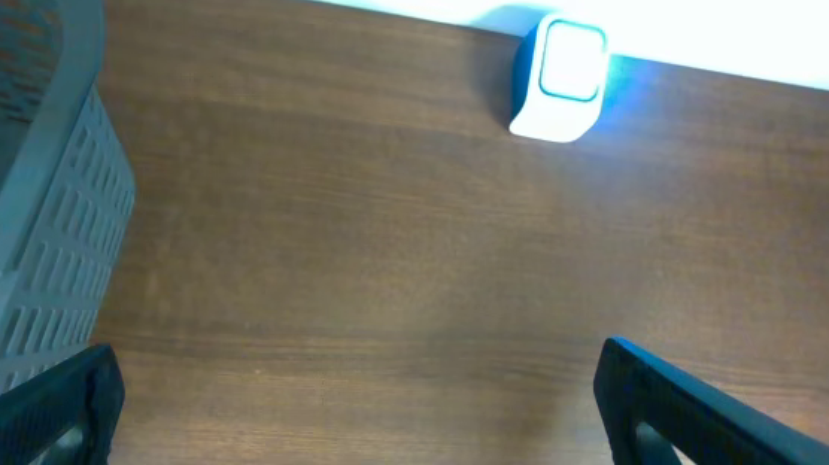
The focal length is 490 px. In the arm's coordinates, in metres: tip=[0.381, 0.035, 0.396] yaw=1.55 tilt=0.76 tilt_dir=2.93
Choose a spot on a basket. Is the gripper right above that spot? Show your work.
Basket: at (18, 26)
Where the gripper would land: (291, 346)
Gap right in the image ≈ -0.197 m
Gap up in the image ≈ 0.205 m
Image right, in the arm's axes = (cos(yaw), sin(yaw)) = (cos(1.55), sin(1.55)) = (0.021, 1.000)
Image up, in the arm's axes = (-sin(yaw), cos(yaw)) = (-1.000, 0.021)
Move = gap right × image right + gap up × image up = -0.197 × (0.021, 1.000) + 0.205 × (-1.000, 0.021) = (-0.209, -0.193) m
Goal = tip + move = (0.381, 0.035) + (-0.209, -0.193) = (0.172, -0.158) m
Distance to move = √((-0.209)² + (-0.193)²) = 0.284 m
Lined up (within 0.02 m)? 0.284 ≥ 0.02, so no
